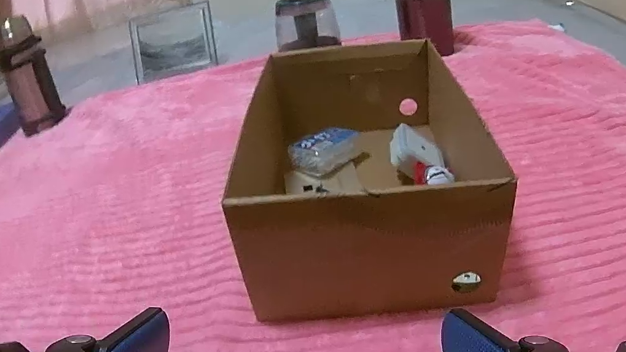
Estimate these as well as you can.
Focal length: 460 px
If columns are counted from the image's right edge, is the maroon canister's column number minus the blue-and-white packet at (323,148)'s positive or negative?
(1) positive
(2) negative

(2) negative

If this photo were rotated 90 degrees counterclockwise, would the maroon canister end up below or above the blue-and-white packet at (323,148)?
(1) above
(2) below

(1) above

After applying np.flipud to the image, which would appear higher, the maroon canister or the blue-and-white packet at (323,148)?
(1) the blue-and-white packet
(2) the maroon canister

(1) the blue-and-white packet

